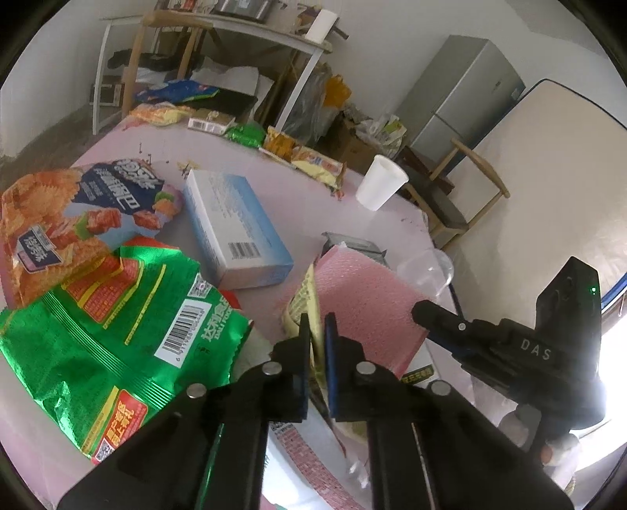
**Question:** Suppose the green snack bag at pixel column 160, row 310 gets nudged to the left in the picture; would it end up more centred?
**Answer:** no

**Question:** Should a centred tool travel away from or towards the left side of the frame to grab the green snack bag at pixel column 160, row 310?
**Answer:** towards

